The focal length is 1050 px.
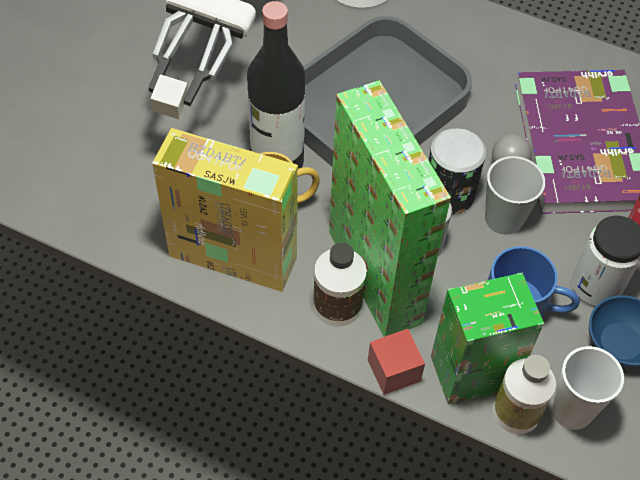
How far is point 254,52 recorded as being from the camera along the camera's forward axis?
5.347 feet

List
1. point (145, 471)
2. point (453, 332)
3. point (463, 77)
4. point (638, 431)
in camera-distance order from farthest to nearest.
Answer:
point (145, 471) > point (463, 77) > point (638, 431) > point (453, 332)

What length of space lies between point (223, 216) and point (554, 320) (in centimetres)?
46.1

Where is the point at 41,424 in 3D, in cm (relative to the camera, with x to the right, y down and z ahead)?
(-51.4, 34.0, 192.9)

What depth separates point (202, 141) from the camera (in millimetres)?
1265

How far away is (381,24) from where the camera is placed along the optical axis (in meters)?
1.629

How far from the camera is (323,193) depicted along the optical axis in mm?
1489

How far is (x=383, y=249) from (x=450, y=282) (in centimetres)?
20.9

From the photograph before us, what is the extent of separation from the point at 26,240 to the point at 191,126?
29.1cm

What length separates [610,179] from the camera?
4.856 feet

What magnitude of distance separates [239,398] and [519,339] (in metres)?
0.871

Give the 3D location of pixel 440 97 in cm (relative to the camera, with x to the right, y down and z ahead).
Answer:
(18.3, -21.6, 158.6)

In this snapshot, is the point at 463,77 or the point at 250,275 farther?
the point at 463,77

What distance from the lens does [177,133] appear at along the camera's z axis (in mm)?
1271

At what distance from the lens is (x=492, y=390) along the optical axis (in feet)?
4.326

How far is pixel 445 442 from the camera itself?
6.329 ft

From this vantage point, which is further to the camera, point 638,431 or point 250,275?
point 250,275
